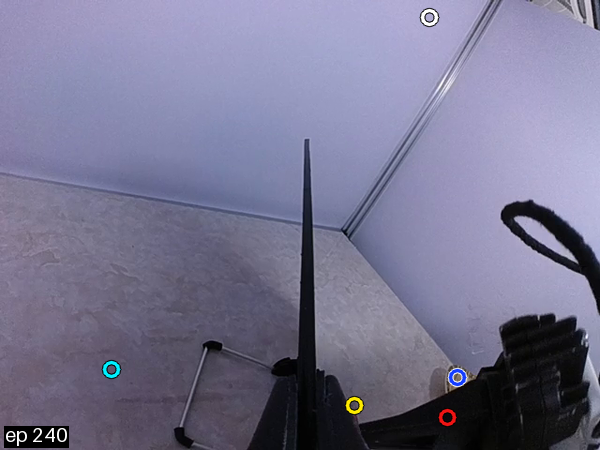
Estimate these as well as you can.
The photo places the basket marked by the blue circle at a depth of 59.2 centimetres.
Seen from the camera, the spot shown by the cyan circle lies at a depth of 30.4 centimetres.
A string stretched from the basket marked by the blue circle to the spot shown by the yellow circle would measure 28.9 centimetres.
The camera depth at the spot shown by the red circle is 12.9 centimetres.
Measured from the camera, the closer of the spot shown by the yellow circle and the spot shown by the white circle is the spot shown by the yellow circle.
